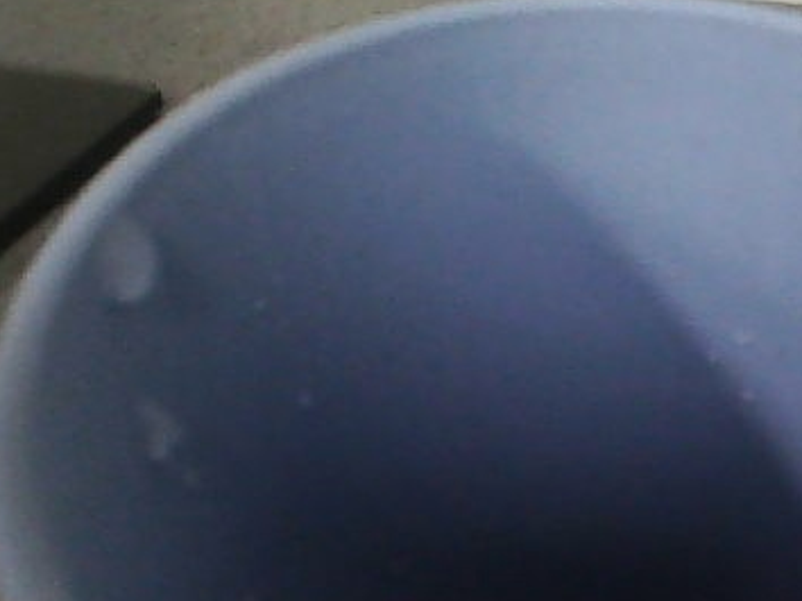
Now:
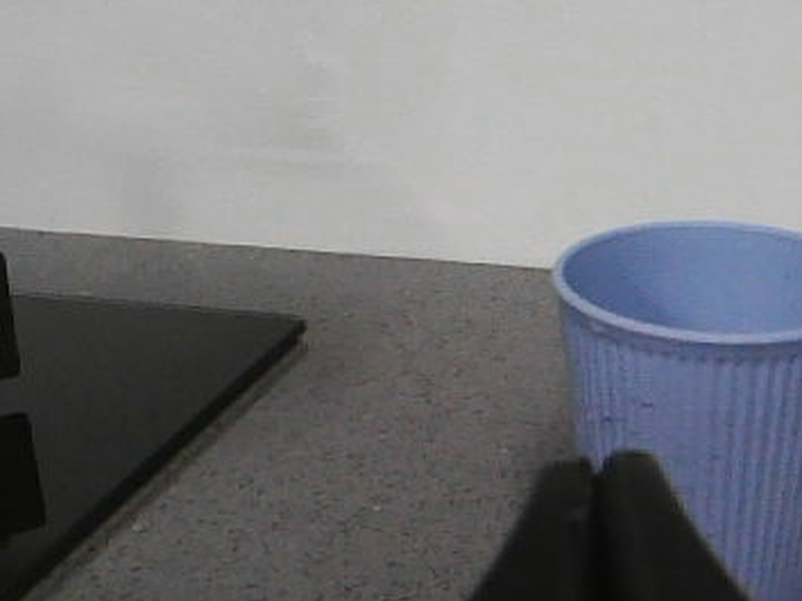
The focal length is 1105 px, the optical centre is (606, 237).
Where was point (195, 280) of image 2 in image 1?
[58, 7]
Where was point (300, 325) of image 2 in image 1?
[154, 98]
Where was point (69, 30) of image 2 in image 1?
out of view
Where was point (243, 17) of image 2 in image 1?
out of view
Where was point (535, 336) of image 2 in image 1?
hidden
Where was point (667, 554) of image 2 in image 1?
on the gripper
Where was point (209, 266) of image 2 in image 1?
out of view
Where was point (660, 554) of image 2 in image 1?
on the gripper
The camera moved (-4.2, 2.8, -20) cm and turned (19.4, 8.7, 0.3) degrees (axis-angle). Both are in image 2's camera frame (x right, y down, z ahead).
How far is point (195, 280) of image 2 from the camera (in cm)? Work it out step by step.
Match in image 1: (58, 7)
Lens distortion: small
Without the rotation = (58, 7) rotated by (-19.4, -8.7, -0.3) degrees = (-162, 386)
Disparity in x = -162 − 195 = -357 px
Pixels from centre = -162 − 606 = -768 px
Depth = (focal length × move right − pixels from centre × move ahead) ÷ disparity = (1105 × (-4.2) − (-768) × (-20)) ÷ (-357) = (-4641 − 15360) ÷ (-357) = -20001 ÷ (-357) = 56.0 cm
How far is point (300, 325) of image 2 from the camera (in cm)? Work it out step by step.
Match in image 1: (154, 98)
Lens distortion: small
Without the rotation = (154, 98) rotated by (-19.4, -8.7, -0.3) degrees = (-67, 484)
Disparity in x = -67 − 300 = -367 px
Pixels from centre = -67 − 606 = -673 px
Depth = (focal length × move right − pixels from centre × move ahead) ÷ disparity = (1105 × (-4.2) − (-673) × (-20)) ÷ (-367) = (-4641 − 13460) ÷ (-367) = -18101 ÷ (-367) = 49.3 cm
